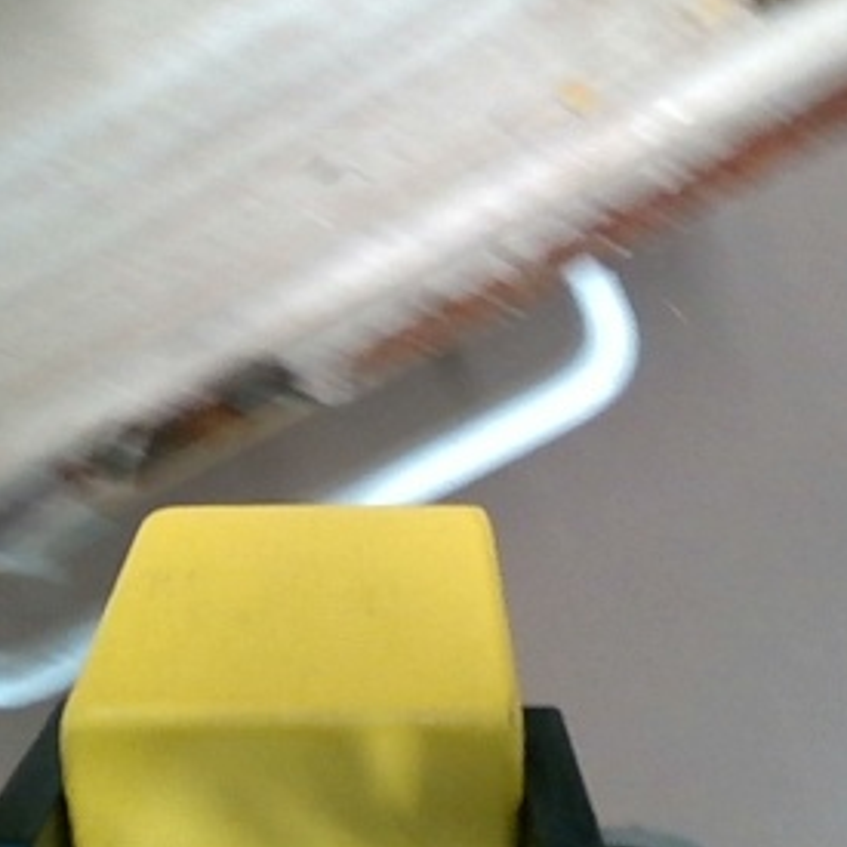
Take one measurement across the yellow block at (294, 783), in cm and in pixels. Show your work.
Actual size ≈ 4.9 cm
Edge pixels: (66, 783), (522, 783)
Size in pixels = 522 − 66 = 456 px
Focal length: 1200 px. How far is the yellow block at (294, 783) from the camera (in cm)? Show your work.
Distance = focal length × actual size ÷ size in pixels = 1200 × 4.9 ÷ 456 = 12.9 cm
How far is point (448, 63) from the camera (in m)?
0.265
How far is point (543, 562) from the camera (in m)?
0.407
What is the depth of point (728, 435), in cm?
40.4
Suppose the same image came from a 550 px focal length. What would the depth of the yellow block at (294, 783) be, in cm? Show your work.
Distance = focal length × actual size ÷ size in pixels = 550 × 4.9 ÷ 456 = 5.9 cm
